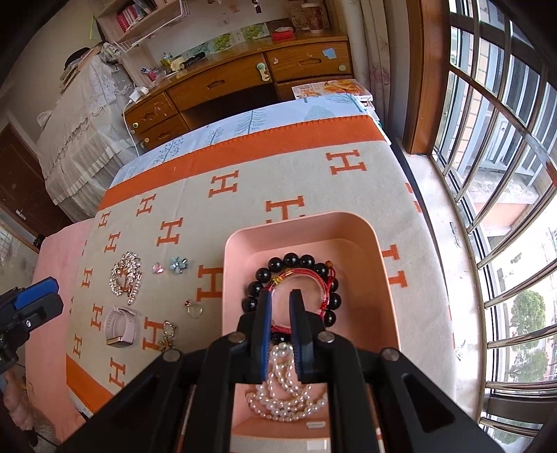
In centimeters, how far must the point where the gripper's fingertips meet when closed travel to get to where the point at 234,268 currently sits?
7.3

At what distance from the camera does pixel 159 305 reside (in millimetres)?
229

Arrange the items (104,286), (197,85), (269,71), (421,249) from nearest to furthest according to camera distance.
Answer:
(421,249) → (104,286) → (269,71) → (197,85)

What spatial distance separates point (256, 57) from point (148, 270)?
33.55 inches

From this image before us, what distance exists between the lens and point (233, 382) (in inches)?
2.37

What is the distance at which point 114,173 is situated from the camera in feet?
3.393

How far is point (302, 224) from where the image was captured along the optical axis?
18.5 cm

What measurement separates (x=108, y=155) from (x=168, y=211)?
1.127m

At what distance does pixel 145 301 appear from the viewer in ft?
0.780

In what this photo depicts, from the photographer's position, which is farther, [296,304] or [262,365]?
[296,304]

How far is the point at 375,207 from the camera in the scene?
21.6 cm

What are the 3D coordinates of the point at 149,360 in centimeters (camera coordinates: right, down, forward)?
(-16.0, 14.8, 19.6)

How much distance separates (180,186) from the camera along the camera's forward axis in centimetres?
32.6

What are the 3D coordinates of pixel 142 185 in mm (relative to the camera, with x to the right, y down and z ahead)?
(-293, -118, 379)

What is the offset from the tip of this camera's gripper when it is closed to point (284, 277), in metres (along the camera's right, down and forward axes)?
(0.004, -0.002, 0.067)

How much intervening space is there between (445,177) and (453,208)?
0.405ft

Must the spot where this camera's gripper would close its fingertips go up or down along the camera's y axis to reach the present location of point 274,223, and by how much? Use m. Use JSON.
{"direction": "up", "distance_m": 0.050}

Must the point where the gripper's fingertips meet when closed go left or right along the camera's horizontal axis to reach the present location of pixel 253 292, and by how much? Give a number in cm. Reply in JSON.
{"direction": "left", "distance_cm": 2.5}

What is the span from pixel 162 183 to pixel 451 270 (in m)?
0.741

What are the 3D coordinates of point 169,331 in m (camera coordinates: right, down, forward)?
(-0.127, 0.106, 0.207)

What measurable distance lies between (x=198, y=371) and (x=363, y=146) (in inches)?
12.13

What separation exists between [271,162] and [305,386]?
0.277m

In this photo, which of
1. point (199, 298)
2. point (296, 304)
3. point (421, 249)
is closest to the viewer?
point (296, 304)

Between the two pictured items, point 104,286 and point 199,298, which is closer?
point 199,298

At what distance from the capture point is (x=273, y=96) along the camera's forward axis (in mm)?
794

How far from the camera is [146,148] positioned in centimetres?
104.8
